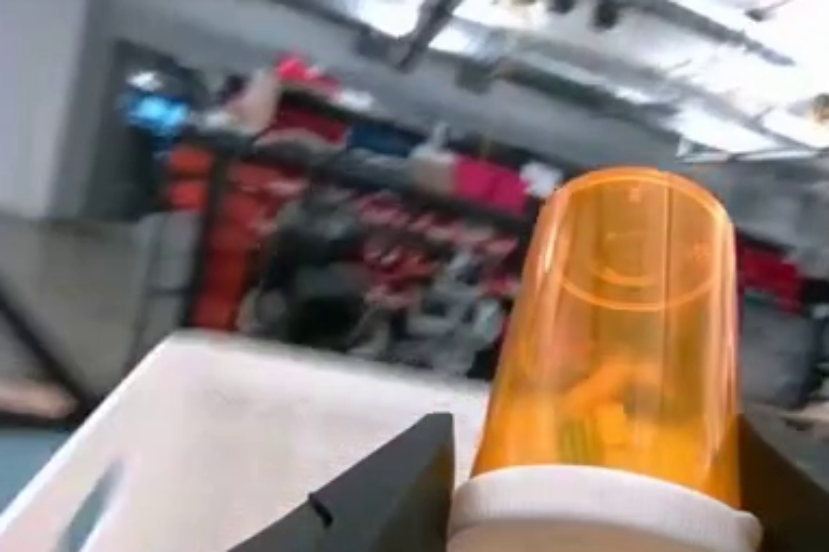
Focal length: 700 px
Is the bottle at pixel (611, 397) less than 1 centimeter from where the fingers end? No
